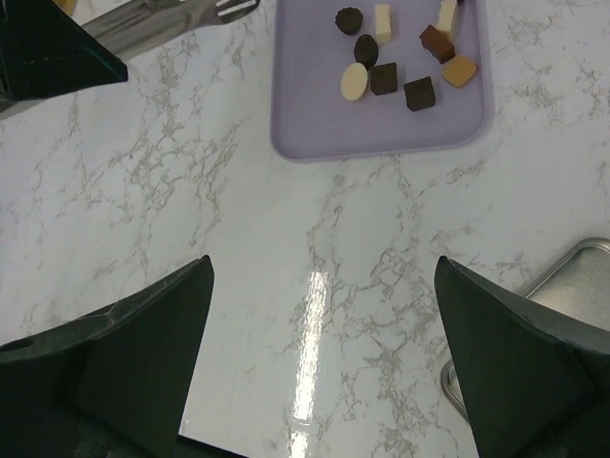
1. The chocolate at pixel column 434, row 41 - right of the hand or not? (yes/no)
Yes.
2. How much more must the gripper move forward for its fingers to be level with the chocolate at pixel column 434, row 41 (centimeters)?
29.5
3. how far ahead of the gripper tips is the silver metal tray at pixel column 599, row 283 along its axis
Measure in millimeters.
81
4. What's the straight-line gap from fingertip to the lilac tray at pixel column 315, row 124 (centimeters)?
30.4
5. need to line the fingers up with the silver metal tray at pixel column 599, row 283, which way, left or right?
right
